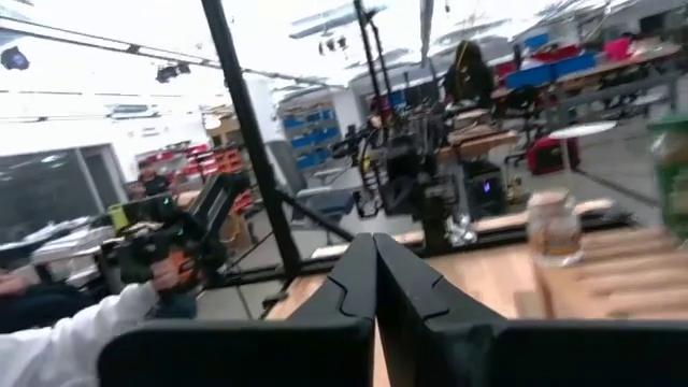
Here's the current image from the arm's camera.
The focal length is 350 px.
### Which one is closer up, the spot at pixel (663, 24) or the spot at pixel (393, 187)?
the spot at pixel (393, 187)

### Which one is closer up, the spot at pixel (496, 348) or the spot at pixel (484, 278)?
the spot at pixel (496, 348)

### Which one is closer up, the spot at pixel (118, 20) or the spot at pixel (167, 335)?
the spot at pixel (167, 335)

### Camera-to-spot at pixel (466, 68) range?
352cm

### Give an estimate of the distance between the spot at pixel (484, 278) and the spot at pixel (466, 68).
333cm

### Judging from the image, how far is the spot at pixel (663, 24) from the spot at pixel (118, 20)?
637cm

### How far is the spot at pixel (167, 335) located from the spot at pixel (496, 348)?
4cm

